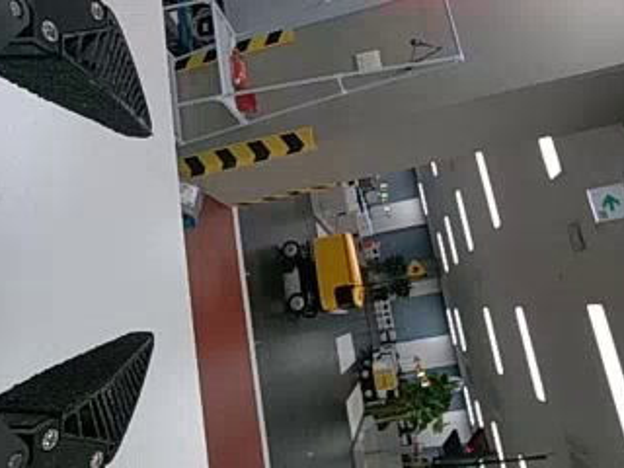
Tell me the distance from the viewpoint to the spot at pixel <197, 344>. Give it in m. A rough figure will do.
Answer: approximately 2.31 m
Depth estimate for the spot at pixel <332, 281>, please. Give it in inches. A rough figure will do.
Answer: approximately 161 in
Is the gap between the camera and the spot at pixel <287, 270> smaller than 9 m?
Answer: yes
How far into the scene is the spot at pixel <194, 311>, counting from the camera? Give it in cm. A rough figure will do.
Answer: approximately 233 cm
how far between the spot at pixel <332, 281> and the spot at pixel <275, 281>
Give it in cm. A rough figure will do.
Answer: approximately 55 cm
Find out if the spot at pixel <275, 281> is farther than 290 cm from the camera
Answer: yes
